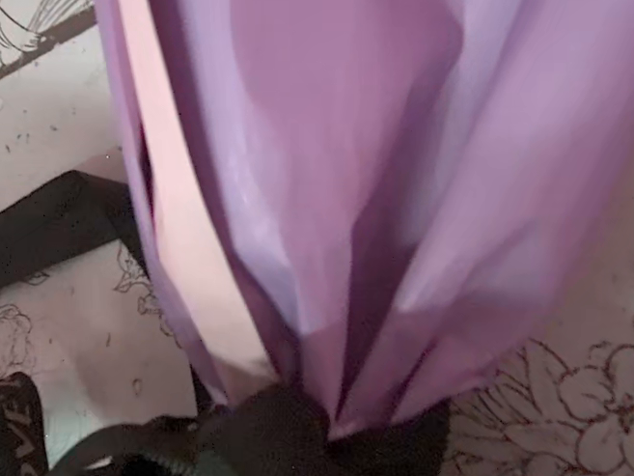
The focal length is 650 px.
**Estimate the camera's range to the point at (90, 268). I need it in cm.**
About 19.7 centimeters from the camera.

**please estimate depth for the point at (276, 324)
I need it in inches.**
Roughly 3.9 inches from the viewpoint.

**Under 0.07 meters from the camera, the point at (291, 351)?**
nope

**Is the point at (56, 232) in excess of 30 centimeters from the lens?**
nope

